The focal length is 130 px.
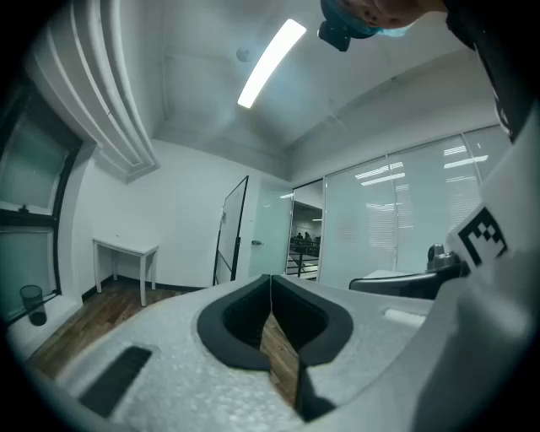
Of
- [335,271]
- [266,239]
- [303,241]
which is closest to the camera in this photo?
[335,271]

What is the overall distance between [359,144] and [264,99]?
1.856 metres

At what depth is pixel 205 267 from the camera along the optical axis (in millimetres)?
1990

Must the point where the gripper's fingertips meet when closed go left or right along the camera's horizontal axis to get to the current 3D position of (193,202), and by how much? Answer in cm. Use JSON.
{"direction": "left", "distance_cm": 132.8}

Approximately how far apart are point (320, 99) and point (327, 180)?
4.894ft

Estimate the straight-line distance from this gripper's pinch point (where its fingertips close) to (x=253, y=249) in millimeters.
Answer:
2436

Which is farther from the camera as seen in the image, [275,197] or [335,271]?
[275,197]

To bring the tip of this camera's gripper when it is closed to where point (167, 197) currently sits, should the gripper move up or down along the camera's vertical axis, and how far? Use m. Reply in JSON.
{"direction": "up", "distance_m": 0.318}

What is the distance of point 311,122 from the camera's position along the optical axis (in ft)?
7.410

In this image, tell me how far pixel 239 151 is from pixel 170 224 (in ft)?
6.506

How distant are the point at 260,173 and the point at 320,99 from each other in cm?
185.1

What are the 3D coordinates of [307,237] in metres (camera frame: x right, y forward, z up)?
(1.117, 3.725, -0.720)

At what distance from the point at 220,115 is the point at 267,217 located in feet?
7.580

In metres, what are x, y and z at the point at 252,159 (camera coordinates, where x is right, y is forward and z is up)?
(-0.402, 2.739, 1.238)

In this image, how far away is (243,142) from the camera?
8.701ft

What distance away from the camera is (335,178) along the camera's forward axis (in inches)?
83.63

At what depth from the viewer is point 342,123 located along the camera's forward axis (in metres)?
2.044

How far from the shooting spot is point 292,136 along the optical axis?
274.7 cm

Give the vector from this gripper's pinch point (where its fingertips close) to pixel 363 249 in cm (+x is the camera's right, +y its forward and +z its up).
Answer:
(129.0, 141.4, -44.7)

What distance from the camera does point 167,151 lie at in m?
1.803

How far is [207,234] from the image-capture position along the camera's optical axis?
206.7cm

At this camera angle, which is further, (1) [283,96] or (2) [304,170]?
(2) [304,170]

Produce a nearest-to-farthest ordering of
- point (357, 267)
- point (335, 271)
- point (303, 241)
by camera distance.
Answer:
point (357, 267) < point (335, 271) < point (303, 241)

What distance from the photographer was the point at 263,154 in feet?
9.494

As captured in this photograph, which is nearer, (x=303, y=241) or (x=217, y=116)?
(x=217, y=116)

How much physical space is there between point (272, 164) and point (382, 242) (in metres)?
2.695

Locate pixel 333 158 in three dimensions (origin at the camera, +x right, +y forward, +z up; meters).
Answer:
(1.230, 2.223, 1.083)
